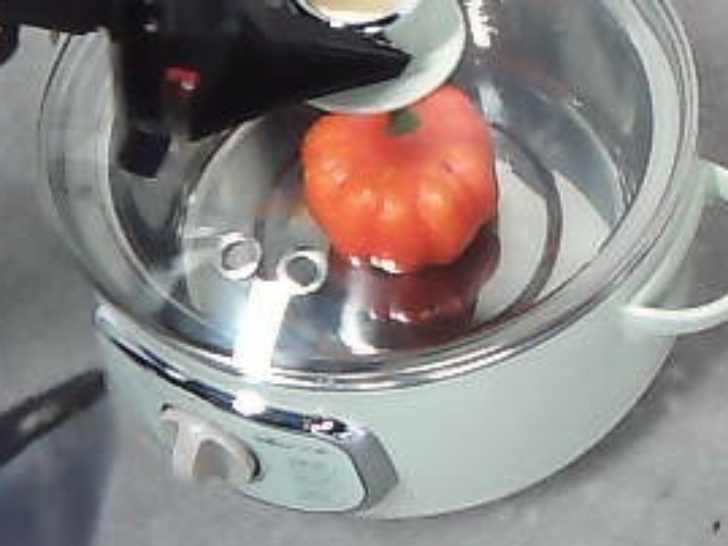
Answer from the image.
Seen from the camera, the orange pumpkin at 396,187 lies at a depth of 46.5 cm.
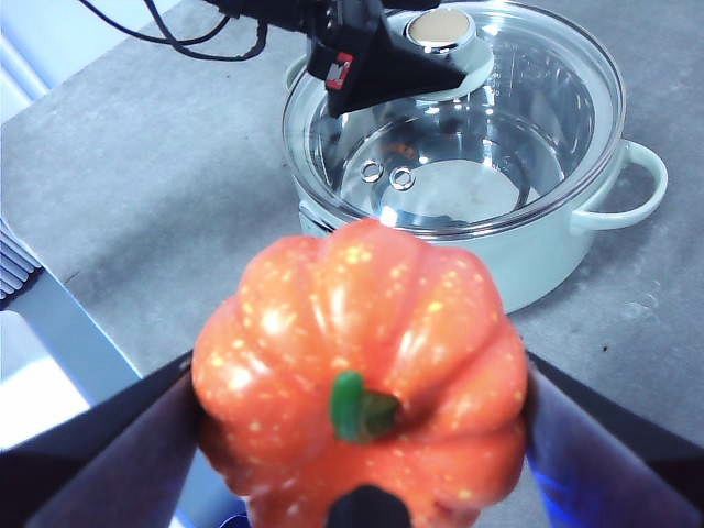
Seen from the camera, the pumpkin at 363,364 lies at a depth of 9.7 cm.
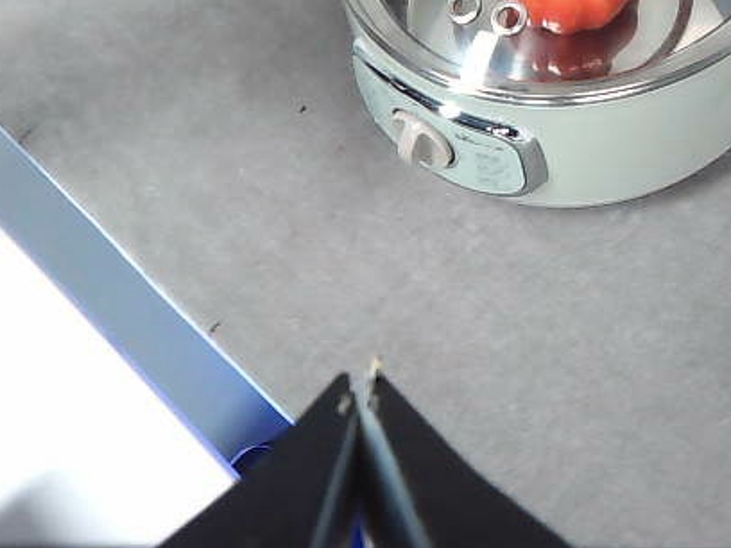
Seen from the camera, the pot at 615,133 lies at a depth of 37.2 cm.
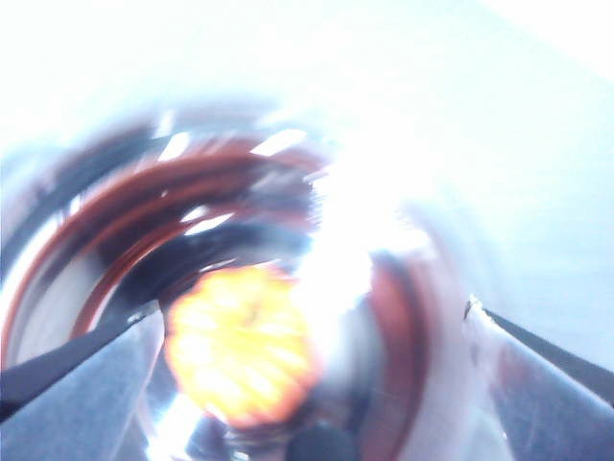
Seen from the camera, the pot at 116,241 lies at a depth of 25.6 cm.
